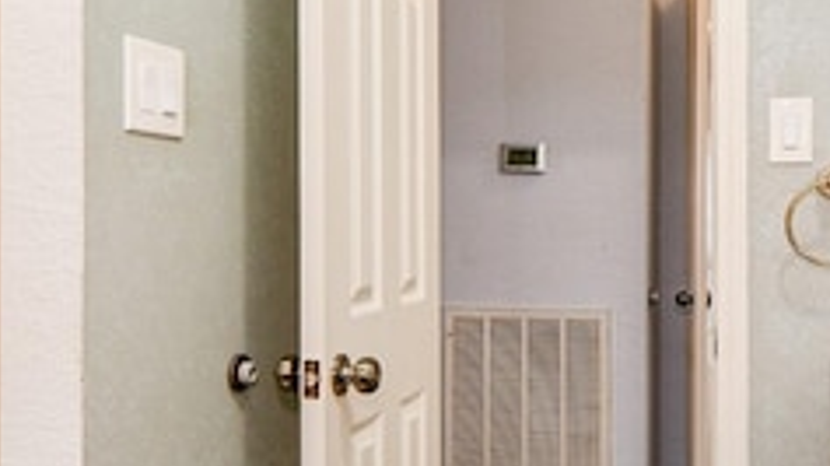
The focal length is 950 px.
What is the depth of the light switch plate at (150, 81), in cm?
124.7
